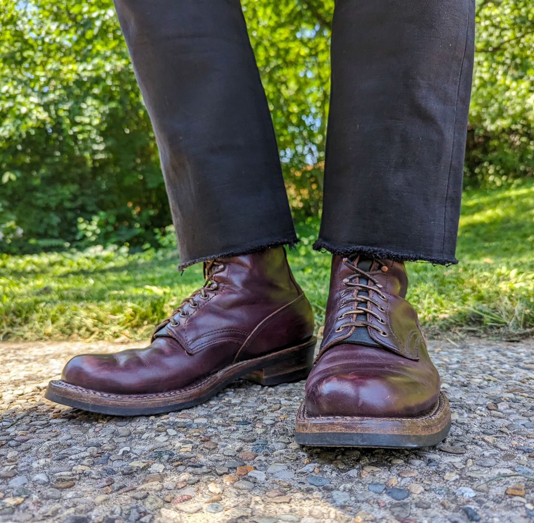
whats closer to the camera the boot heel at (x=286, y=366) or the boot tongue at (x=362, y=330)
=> boot tongue
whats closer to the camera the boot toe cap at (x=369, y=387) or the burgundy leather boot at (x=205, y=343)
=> boot toe cap
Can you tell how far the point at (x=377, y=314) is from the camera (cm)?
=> 76.4
